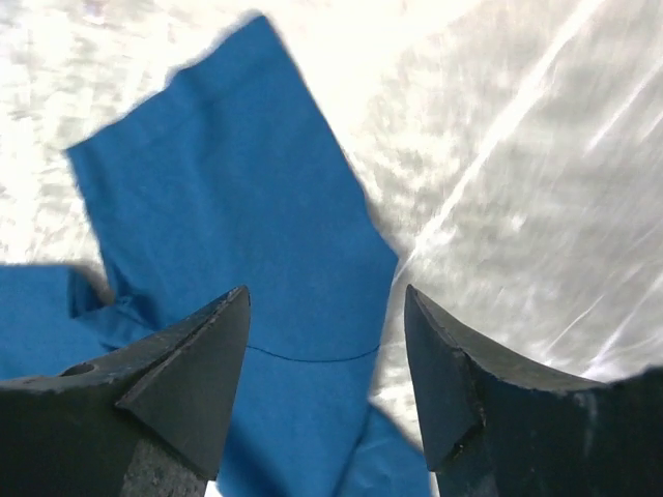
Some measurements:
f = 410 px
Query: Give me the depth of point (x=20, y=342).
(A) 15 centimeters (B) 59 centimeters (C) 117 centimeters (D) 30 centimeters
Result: D
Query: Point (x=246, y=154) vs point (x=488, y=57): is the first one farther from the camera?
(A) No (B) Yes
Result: B
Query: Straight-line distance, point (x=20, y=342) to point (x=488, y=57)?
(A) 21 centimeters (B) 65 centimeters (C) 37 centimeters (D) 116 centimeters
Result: C
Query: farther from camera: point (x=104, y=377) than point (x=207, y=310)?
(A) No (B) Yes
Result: A
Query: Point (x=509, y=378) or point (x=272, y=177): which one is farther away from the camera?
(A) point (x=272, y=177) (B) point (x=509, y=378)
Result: A
